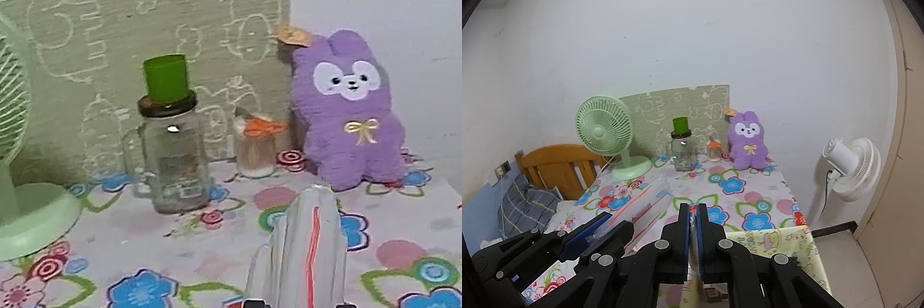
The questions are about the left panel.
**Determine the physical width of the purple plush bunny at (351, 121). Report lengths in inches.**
4.6 in.

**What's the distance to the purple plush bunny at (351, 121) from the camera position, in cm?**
63.1 cm.

